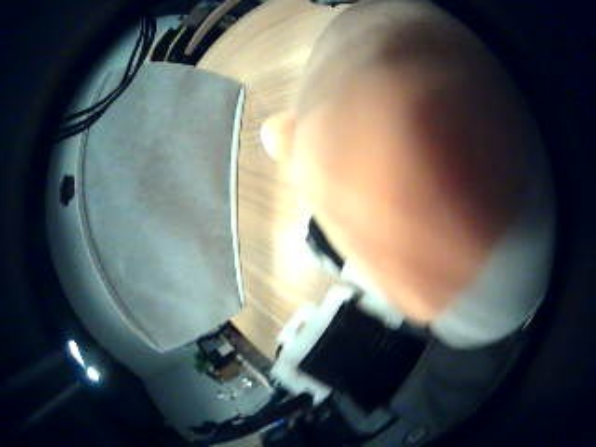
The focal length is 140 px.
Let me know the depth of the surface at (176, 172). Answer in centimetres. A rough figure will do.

~9 centimetres

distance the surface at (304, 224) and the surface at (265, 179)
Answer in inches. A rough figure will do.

~2 inches

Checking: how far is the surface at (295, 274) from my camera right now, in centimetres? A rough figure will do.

~11 centimetres

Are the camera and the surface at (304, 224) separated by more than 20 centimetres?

No

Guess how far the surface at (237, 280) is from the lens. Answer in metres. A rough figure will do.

~0.18 metres

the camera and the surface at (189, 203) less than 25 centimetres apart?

Yes

